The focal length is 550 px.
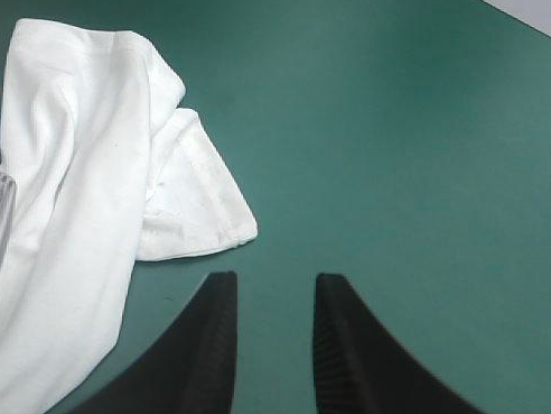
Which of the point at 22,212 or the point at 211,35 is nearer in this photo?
the point at 22,212

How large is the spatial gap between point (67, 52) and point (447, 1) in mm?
376

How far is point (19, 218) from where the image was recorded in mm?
361

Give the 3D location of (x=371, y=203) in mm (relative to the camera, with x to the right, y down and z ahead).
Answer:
(78, -3, 451)

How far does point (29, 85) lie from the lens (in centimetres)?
39.1

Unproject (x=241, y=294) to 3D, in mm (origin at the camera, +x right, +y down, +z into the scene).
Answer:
(-24, 62, 397)

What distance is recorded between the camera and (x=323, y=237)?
42.9cm

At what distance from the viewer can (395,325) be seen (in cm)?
41.7

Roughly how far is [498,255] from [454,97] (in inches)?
5.99

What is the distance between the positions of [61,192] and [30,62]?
4.25 inches

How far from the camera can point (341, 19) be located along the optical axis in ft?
1.697

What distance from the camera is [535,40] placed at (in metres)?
0.568

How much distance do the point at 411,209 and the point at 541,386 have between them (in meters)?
0.159

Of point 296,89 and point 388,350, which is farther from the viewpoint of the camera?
point 296,89

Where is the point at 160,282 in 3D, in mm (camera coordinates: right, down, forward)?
(-79, 51, 386)

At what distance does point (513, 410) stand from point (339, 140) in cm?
23.8

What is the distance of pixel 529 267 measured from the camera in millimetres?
464

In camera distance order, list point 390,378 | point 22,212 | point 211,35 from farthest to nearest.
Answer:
point 211,35 → point 22,212 → point 390,378

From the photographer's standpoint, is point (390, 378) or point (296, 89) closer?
point (390, 378)

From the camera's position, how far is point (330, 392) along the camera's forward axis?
0.101 m

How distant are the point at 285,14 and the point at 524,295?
317 millimetres

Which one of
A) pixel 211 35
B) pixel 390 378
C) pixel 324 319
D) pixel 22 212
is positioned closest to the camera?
pixel 390 378

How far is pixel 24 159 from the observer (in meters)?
0.370
